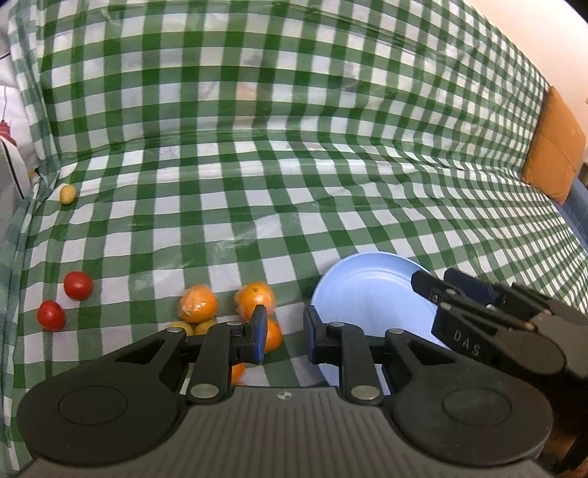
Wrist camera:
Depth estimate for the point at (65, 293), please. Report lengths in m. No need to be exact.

~0.22 m

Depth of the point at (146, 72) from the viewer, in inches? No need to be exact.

~13 in

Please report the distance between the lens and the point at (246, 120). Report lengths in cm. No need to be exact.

~45 cm

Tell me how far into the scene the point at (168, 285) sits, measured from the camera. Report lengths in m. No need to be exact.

~0.26 m

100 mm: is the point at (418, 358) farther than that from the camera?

no

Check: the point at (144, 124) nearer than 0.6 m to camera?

yes

